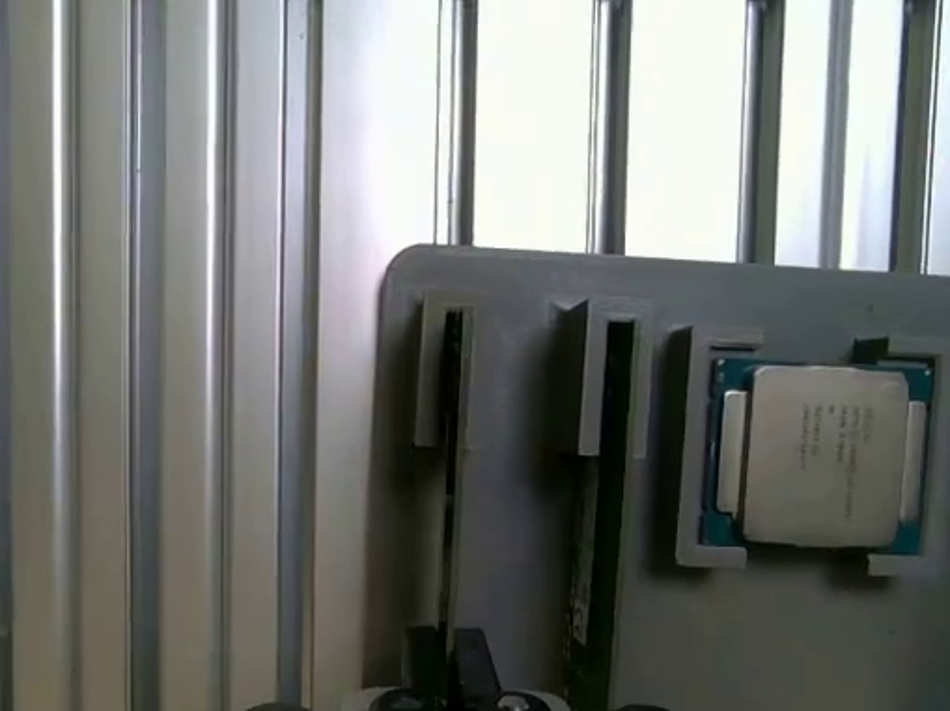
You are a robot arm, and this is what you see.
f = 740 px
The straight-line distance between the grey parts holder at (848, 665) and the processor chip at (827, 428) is 0.065 meters.
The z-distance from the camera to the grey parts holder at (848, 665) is 0.187 meters.
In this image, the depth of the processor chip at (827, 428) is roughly 0.170 meters.
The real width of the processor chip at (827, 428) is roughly 0.038 meters.
